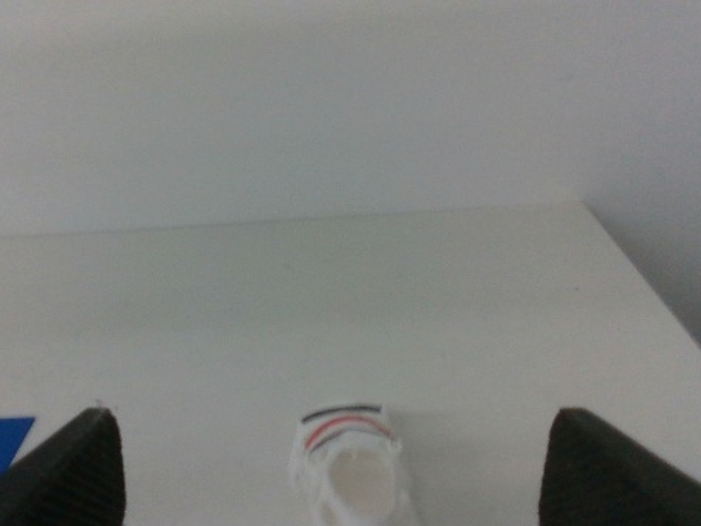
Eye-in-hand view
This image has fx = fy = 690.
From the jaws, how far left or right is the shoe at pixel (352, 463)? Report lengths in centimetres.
Roughly 1.9 cm right.
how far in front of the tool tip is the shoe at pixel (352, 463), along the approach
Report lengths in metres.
About 0.157 m.
